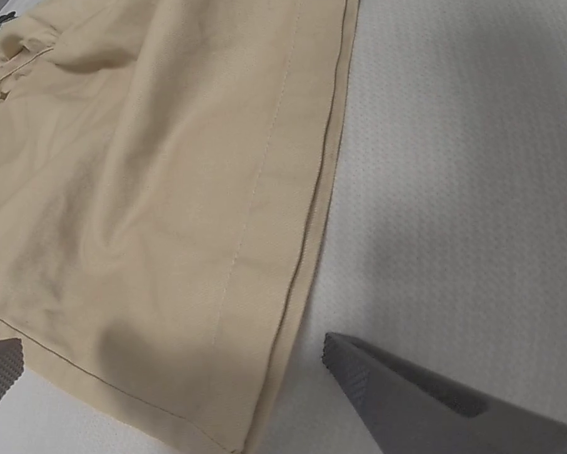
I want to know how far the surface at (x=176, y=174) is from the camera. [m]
0.123
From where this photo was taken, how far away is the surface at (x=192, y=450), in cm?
9.0
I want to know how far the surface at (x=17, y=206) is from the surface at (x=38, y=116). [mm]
93
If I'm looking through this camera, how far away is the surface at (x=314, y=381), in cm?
8.8
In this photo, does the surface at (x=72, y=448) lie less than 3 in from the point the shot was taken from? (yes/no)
No.
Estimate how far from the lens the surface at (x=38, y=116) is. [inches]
7.4
